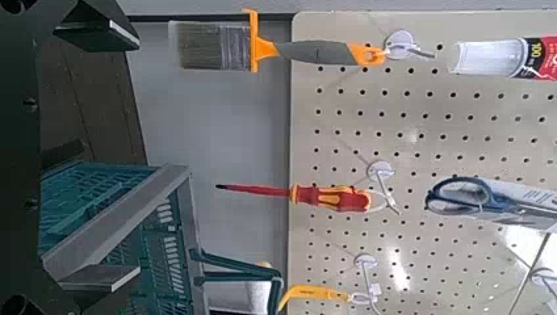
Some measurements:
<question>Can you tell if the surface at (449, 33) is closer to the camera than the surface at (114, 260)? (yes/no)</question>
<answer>yes</answer>
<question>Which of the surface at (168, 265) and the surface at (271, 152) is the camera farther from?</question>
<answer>surface at (271, 152)</answer>
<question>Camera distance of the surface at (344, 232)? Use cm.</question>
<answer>48.0</answer>
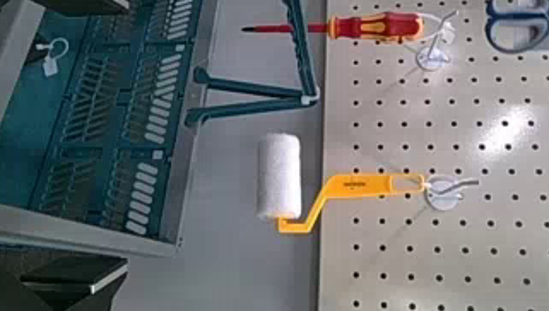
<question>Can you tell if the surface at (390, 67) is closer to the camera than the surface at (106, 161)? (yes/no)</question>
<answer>no</answer>
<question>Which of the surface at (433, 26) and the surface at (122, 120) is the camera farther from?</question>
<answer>surface at (433, 26)</answer>
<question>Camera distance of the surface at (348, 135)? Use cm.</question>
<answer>44.5</answer>
